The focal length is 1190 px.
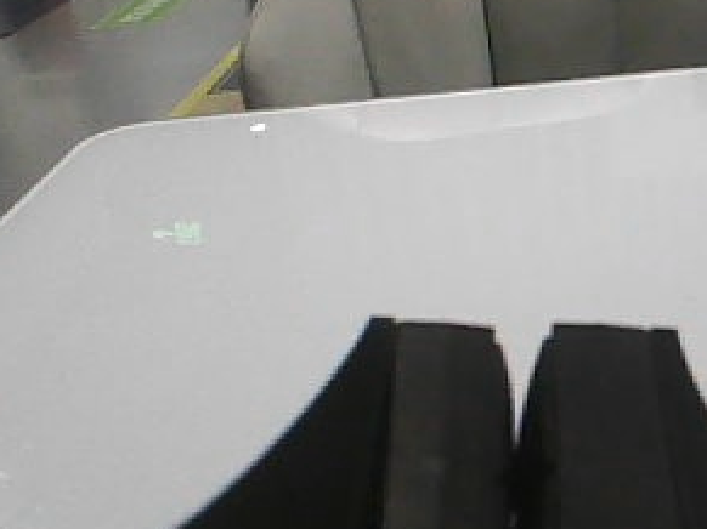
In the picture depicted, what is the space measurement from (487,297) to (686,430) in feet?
1.611

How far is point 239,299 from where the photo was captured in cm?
62.9

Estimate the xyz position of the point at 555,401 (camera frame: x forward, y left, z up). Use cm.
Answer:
(9.8, -1.7, -1.1)

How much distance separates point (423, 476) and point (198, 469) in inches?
16.07

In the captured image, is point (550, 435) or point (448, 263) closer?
point (550, 435)

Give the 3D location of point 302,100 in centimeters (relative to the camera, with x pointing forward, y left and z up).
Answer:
(107.0, 4.6, 14.6)

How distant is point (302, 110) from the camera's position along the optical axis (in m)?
0.915

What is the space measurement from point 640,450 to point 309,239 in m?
0.599

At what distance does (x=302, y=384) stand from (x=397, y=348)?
432mm

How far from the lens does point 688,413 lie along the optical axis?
0.317 feet

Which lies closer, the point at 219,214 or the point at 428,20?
the point at 219,214

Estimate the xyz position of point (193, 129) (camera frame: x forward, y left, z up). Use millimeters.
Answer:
(906, 118, 101)

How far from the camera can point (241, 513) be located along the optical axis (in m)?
0.086

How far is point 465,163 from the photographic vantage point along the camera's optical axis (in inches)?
29.98

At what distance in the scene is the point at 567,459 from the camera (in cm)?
9.0

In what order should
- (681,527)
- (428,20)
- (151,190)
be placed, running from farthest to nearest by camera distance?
1. (428,20)
2. (151,190)
3. (681,527)

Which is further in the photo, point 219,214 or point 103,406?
point 219,214

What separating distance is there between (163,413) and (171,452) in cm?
3.3

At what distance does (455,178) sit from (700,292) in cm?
22.5

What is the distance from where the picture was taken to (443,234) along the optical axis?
0.663 m

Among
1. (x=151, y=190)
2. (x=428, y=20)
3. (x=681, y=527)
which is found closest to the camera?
(x=681, y=527)

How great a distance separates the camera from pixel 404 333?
11.1 centimetres

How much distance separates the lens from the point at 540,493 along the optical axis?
8.9cm
